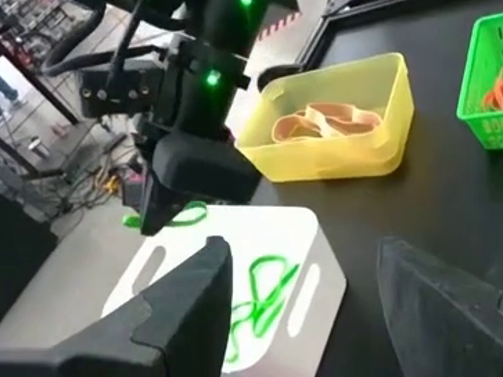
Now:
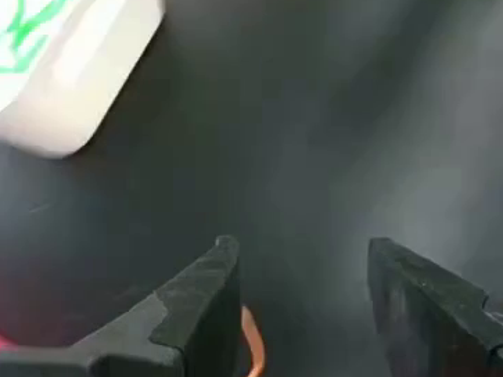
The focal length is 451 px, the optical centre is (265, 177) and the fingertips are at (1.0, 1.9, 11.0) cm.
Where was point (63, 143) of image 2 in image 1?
out of view
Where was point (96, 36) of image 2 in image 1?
[307, 304]
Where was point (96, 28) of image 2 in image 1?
[307, 298]
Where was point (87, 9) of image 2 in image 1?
[301, 286]
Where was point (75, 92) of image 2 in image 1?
[298, 345]
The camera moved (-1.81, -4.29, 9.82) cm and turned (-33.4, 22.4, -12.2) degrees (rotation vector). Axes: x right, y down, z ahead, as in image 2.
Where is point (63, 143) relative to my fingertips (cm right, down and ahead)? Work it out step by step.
Same point in image 1: out of view, so can't triangulate
Depth: about 24.7 cm
Right of the camera = (x - centre x) * depth / focal length = (63 - 265) * 24.7 / 451 = -11.1 cm
Down from the camera = (y - centre y) * depth / focal length = (143 - 177) * 24.7 / 451 = -1.9 cm
From the fingertips = (right, down, depth) - fingertips = (-11.1, -1.9, 24.7) - (1.0, 1.9, 11.0) = (-12.1, -3.8, 13.7) cm
Between the fingers? no
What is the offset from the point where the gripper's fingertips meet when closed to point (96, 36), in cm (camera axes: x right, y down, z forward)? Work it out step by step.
Same point in image 1: (307, 304)
Lens distortion: small
With the camera's turn undone = (307, 304) rotated by (33.4, -22.4, 12.2) degrees = (122, 17)
Disparity in x = 122 - 96 = 26 px
Pixels from centre = 122 - 265 = -143 px
Depth = (focal length * move right - pixels from centre * move ahead) / disparity = (451 * (-1.81) - (-143) * 9.82) / 26 = (-816.31 - (-1404.26)) / 26 = 587.95 / 26 = 22.6 cm
Right of the camera = (x - centre x) * depth / focal length = (96 - 265) * 22.6 / 451 = -8.5 cm
Down from the camera = (y - centre y) * depth / focal length = (36 - 177) * 22.6 / 451 = -7.1 cm
From the fingertips = (right, down, depth) - fingertips = (-8.5, -7.1, 22.6) - (1.0, 1.9, 11.0) = (-9.5, -9.0, 11.6) cm
Between the fingers? no
